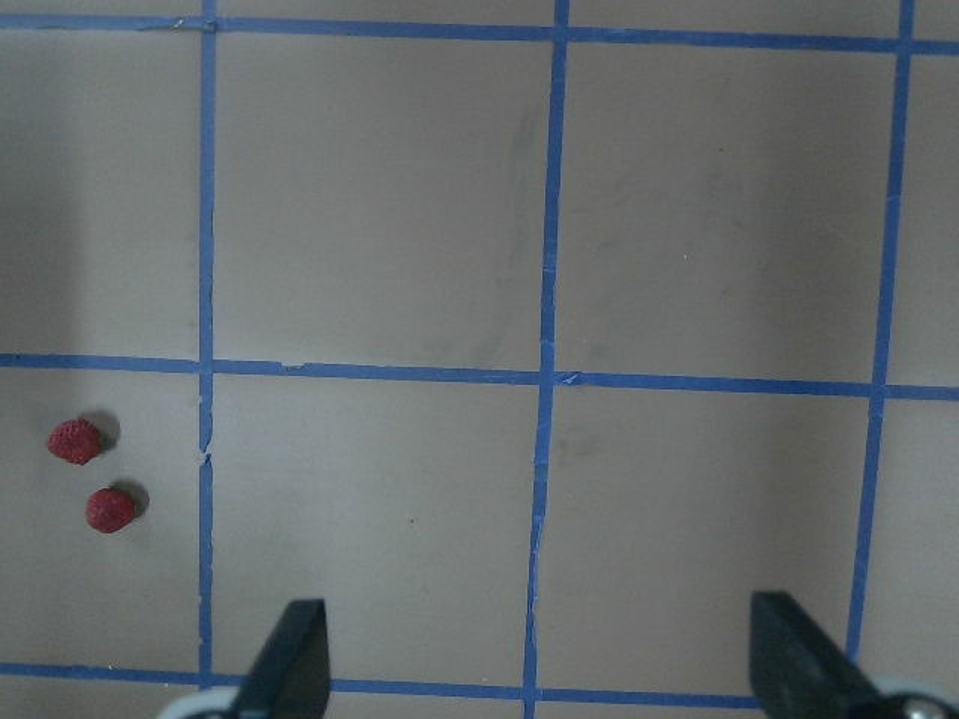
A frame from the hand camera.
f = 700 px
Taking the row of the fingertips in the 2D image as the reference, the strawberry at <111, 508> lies above it.
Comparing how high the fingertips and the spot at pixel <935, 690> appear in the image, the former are higher.
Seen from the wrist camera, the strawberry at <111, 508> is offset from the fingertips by 0.275 meters left.
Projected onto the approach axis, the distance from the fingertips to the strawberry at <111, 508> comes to 0.316 meters.
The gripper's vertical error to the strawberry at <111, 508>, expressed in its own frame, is 0.079 meters down.
